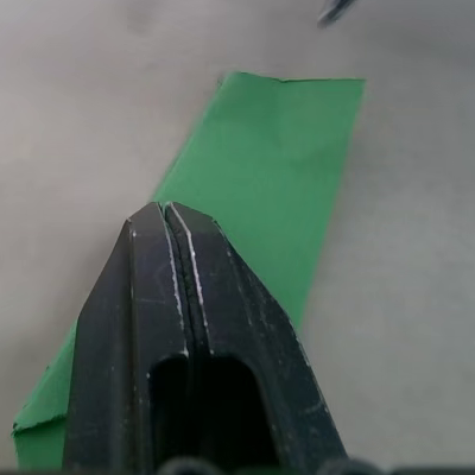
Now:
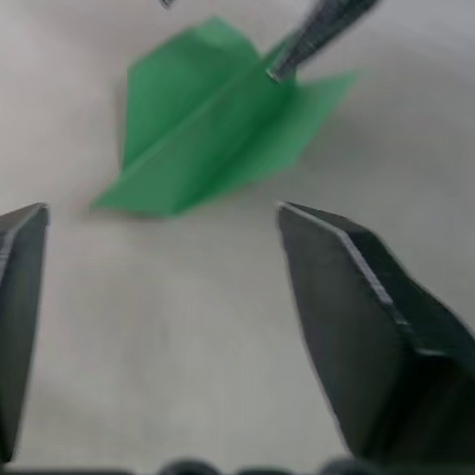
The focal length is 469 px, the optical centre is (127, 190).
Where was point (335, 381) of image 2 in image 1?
on the gripper
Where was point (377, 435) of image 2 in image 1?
on the gripper
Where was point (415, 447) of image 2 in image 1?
on the gripper
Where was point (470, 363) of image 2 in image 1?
on the gripper
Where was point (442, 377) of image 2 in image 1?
on the gripper
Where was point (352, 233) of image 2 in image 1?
on the gripper
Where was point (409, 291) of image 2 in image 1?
on the gripper
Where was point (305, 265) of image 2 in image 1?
on the gripper
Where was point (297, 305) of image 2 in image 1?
on the gripper
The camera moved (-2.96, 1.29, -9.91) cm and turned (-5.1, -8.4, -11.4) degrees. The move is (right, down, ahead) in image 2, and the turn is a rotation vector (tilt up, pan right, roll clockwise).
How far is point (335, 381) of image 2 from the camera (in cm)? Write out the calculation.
Same point in image 1: it moves with the camera, so can't triangulate
Estimated depth ≈ 7.5 cm
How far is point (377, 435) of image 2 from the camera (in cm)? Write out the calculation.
Same point in image 1: it moves with the camera, so can't triangulate
Estimated depth ≈ 6.5 cm
